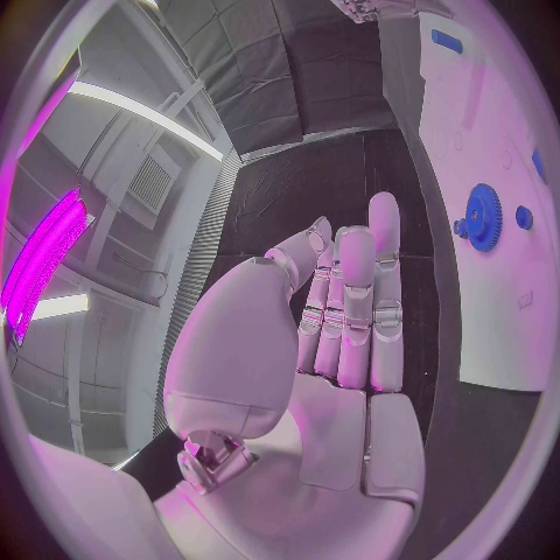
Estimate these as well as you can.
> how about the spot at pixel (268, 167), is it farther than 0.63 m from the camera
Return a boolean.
True
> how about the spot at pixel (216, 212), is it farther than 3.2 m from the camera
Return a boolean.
False
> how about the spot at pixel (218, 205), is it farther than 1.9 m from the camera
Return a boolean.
False
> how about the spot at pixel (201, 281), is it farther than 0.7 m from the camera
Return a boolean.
True
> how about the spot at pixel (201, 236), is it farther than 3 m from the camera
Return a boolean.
False
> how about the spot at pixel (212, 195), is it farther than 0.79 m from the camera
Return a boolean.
True
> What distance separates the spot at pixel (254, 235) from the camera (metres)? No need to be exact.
1.0 m.
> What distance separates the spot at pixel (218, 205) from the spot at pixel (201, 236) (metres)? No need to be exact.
0.3 m.
